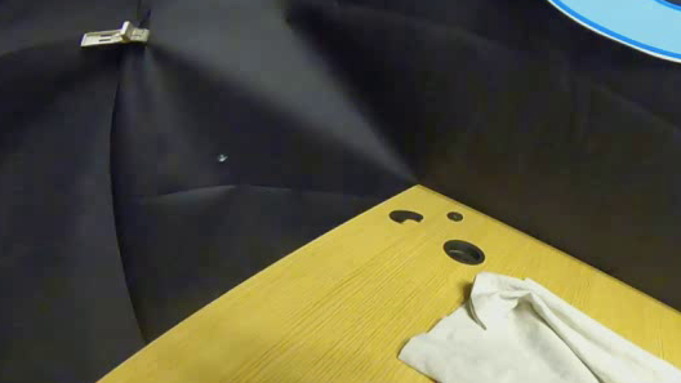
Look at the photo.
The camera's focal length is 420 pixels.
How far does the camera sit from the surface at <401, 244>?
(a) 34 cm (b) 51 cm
(b)
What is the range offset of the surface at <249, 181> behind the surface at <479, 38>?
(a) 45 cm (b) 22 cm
(b)
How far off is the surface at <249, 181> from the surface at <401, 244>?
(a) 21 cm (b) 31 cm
(b)
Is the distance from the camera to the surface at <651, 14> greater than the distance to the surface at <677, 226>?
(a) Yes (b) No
(b)
